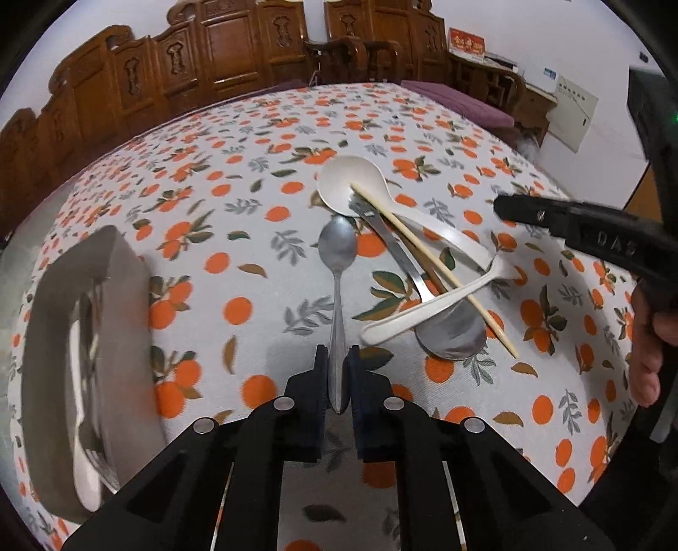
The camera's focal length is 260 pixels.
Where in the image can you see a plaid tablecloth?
plaid tablecloth not found

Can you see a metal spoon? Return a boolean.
true

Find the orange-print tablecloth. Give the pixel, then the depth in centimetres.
(262, 177), 25.0cm

